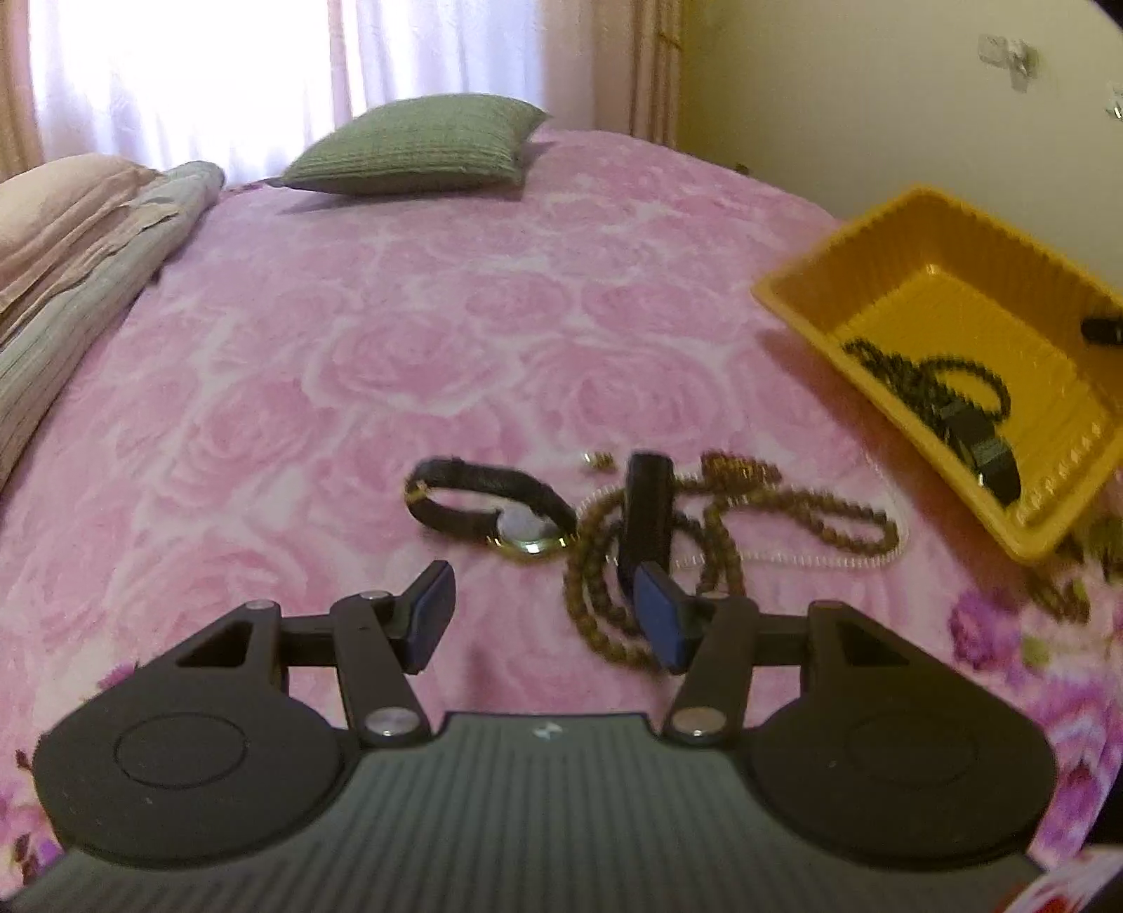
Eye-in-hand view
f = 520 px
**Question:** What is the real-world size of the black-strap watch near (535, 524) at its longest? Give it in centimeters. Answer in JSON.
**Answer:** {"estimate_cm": 7.6}

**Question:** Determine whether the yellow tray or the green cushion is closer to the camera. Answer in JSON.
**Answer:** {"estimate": "yellow tray"}

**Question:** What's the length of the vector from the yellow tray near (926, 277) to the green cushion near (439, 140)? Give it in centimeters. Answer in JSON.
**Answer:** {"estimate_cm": 68.0}

